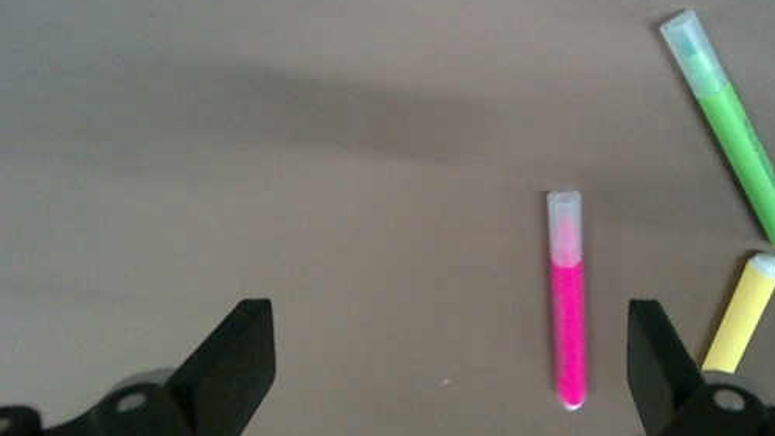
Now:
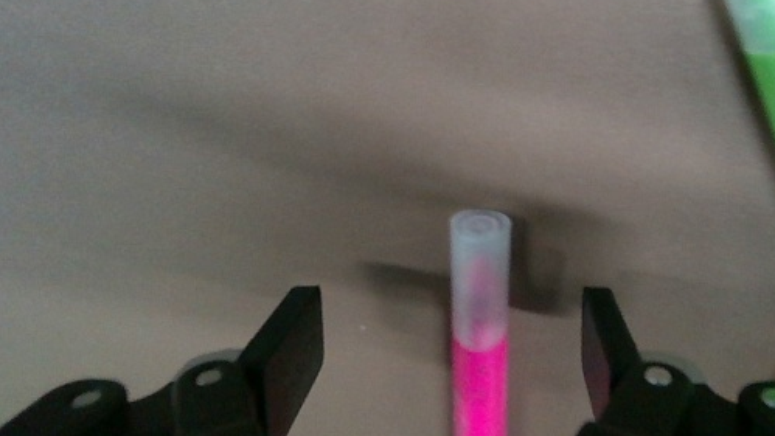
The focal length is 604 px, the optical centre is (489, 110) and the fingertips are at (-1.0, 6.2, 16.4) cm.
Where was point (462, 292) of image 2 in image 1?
[556, 235]
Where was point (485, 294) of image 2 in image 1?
[570, 234]
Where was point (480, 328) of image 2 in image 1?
[568, 254]
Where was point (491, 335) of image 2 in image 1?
[574, 259]
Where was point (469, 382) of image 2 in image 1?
[562, 285]
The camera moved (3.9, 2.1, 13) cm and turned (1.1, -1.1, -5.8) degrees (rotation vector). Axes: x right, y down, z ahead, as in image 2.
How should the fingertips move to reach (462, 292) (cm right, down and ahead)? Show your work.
In image 1: (556, 235)
Lens distortion: small
Corrected for the turn = (556, 235) rotated by (-1.1, 1.1, 5.8) degrees = (554, 254)
Parallax in x = 554 - 462 = 92 px
Pixels from centre = 554 - 489 = 65 px
Depth = (focal length · move right - pixels from centre · move ahead) / parallax = (604 · 3.9 - 65 · 13) / 92 = (2355.6 - 845) / 92 = 1510.6 / 92 = 16.4 cm
Right of the camera = (x - centre x) · depth / focal length = (462 - 489) · 16.4 / 604 = -0.7 cm
Down from the camera = (y - centre y) · depth / focal length = (292 - 110) · 16.4 / 604 = 4.9 cm
Offset = (right, down, depth) - fingertips = (-0.7, 4.9, 16.4) - (-1.0, 6.2, 16.4) = (0.3, -1.3, 0.0) cm
Between the fingers? maybe
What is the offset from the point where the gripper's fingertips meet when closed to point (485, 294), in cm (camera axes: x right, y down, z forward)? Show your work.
In image 1: (570, 234)
Lens distortion: small
Corrected for the turn = (570, 234) rotated by (-1.1, 1.1, 5.8) degrees = (569, 255)
Parallax in x = 569 - 485 = 84 px
Pixels from centre = 569 - 489 = 80 px
Depth = (focal length · move right - pixels from centre · move ahead) / parallax = (604 · 3.9 - 80 · 13) / 84 = (2355.6 - 1040) / 84 = 1315.6 / 84 = 15.7 cm
Right of the camera = (x - centre x) · depth / focal length = (485 - 489) · 15.7 / 604 = -0.1 cm
Down from the camera = (y - centre y) · depth / focal length = (294 - 110) · 15.7 / 604 = 4.8 cm
Offset = (right, down, depth) - fingertips = (-0.1, 4.8, 15.7) - (-1.0, 6.2, 16.4) = (0.9, -1.4, -0.7) cm
Between the fingers? maybe
